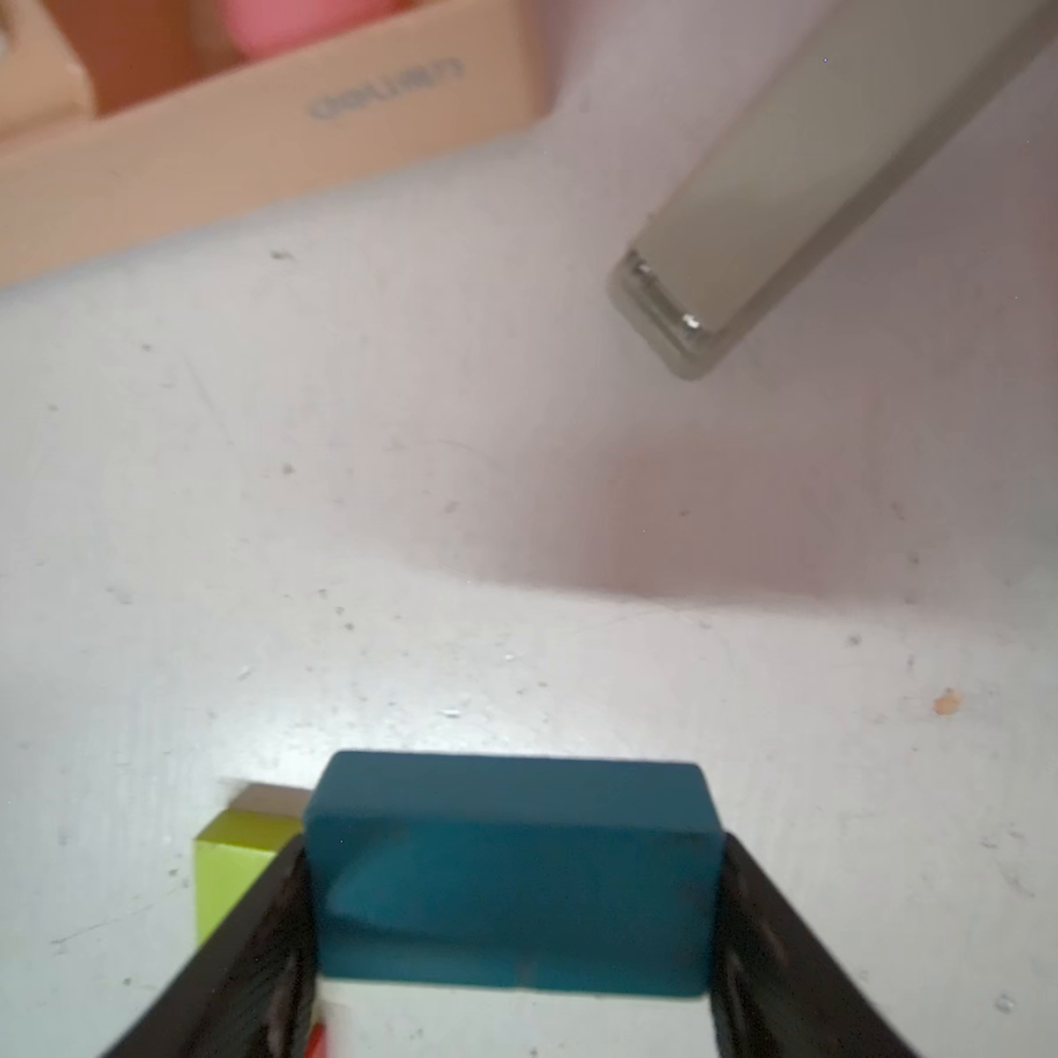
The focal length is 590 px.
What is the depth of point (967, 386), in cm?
13.7
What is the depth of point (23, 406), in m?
0.17
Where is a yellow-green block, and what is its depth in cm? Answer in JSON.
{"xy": [242, 839], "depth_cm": 16.3}
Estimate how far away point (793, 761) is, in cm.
15.3
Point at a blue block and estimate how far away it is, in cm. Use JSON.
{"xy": [495, 872], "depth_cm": 8.3}
